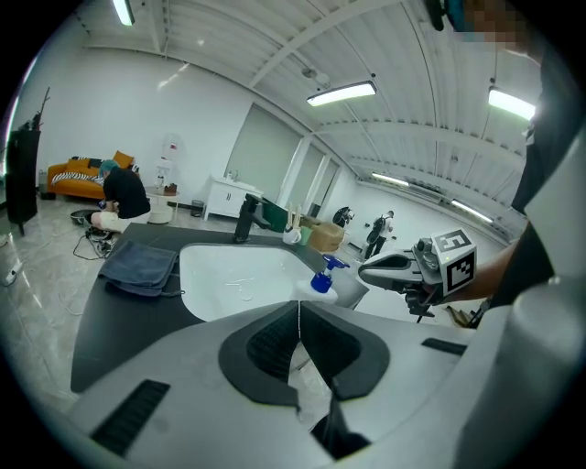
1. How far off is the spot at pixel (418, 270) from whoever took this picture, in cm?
The spot at pixel (418, 270) sits 17.8 cm from the camera.
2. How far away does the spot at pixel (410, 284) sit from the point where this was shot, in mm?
The range from the camera to the spot at pixel (410, 284) is 176 mm.
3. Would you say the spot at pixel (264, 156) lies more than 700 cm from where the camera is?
no
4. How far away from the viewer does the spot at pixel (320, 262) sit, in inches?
Seen from the camera, the spot at pixel (320, 262) lies at a depth of 24.8 in.
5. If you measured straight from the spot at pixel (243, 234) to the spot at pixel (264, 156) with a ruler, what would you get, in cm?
A string stretched from the spot at pixel (243, 234) to the spot at pixel (264, 156) would measure 314.1 cm.
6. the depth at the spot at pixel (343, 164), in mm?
The spot at pixel (343, 164) sits 4325 mm from the camera.
